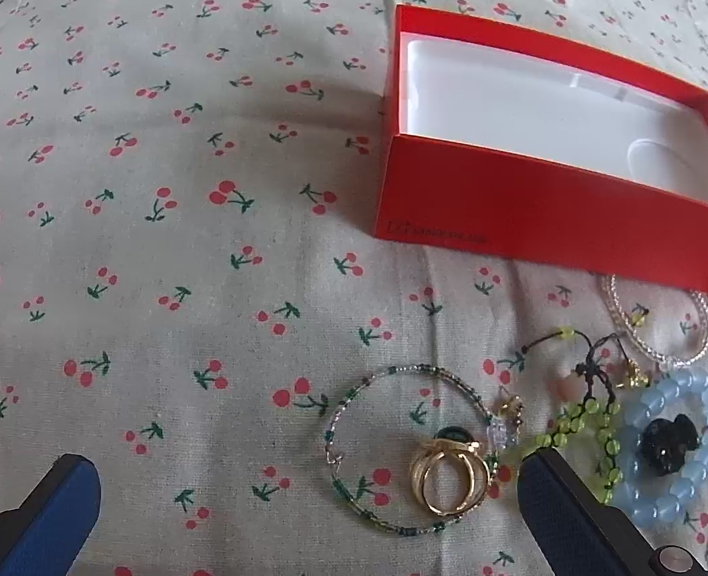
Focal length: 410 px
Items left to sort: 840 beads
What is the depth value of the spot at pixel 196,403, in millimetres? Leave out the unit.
162
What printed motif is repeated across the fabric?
Small red cherries with green leaves
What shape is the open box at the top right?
Rectangular
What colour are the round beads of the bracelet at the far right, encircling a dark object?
Light blue
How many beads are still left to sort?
There are 840 beads left to sort.
